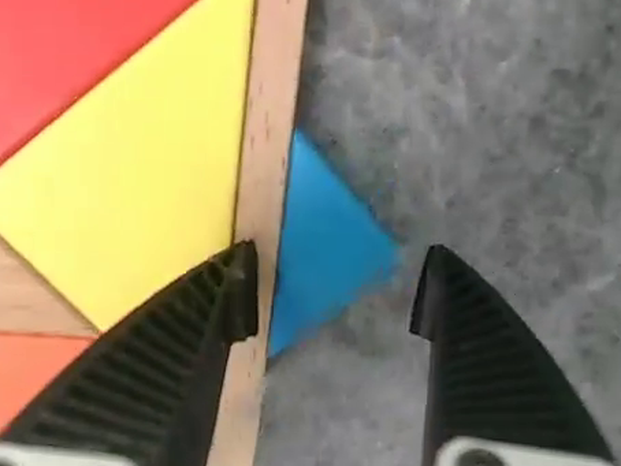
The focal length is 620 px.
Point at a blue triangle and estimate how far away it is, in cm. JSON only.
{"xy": [326, 222], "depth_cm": 12.2}
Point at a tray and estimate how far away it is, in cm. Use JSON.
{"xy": [285, 28], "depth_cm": 11.3}
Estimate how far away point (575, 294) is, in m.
0.137
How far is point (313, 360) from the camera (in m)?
0.138
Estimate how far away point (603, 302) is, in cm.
13.8
